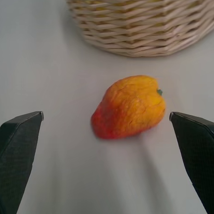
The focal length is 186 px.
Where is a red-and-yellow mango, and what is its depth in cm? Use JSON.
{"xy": [128, 106], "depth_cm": 14.6}
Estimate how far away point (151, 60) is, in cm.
21.6
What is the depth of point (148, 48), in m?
0.20
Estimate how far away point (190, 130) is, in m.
0.08
